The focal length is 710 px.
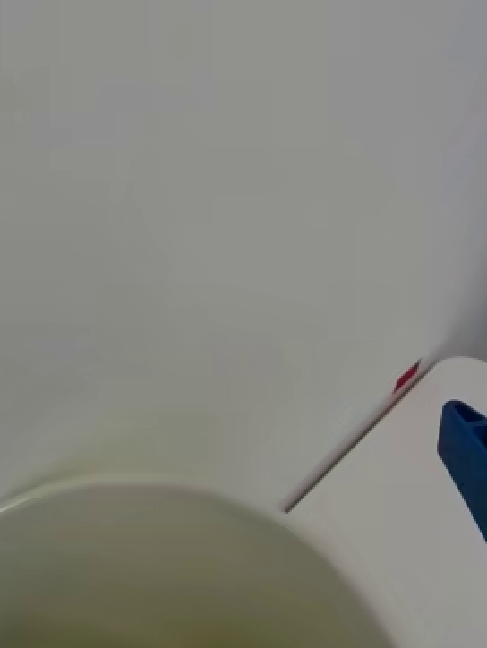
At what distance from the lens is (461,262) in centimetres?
62.9

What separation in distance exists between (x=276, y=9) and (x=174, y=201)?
9.1 centimetres

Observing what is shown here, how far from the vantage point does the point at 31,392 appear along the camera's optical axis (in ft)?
0.905

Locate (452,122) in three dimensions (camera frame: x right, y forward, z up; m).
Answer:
(0.141, 0.474, 0.136)

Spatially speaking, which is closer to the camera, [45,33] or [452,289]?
[45,33]

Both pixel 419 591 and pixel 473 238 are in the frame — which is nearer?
pixel 419 591

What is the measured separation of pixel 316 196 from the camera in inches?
14.92

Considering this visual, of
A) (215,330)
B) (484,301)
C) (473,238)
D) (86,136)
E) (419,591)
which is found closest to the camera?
(86,136)

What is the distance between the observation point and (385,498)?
23.46 inches

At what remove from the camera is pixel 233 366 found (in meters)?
0.394

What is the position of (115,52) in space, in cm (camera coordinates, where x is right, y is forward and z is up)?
(-4.3, 22.8, 9.2)

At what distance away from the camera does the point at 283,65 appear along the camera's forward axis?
304 millimetres

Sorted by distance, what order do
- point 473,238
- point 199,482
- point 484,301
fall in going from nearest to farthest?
point 199,482
point 473,238
point 484,301

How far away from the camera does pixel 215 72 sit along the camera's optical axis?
271 millimetres

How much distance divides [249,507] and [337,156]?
187 millimetres

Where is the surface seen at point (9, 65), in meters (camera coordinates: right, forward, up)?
(-0.070, 0.199, 0.078)

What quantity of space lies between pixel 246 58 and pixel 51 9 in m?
0.102

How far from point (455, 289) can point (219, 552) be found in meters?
0.414

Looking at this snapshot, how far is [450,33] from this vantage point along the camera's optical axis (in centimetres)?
41.1

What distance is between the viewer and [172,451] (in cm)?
38.5

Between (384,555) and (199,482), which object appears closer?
(199,482)

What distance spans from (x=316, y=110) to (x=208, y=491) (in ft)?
0.607

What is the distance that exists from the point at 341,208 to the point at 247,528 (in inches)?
7.51
